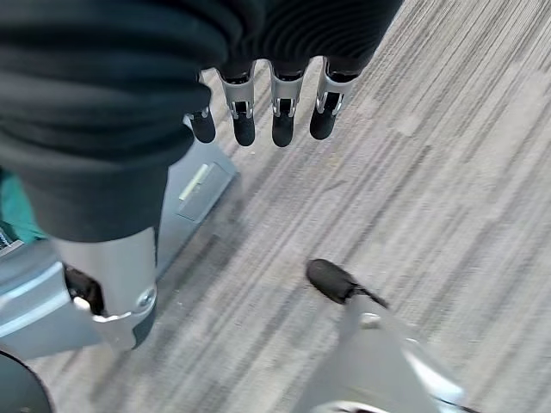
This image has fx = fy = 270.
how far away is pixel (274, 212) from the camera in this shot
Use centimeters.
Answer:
64.0
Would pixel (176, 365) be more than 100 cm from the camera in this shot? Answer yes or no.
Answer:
No
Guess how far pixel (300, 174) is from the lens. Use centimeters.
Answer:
64.5
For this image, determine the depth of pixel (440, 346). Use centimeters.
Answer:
56.3
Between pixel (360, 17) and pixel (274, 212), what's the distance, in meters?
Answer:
0.573
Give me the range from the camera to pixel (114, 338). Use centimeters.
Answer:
7.5
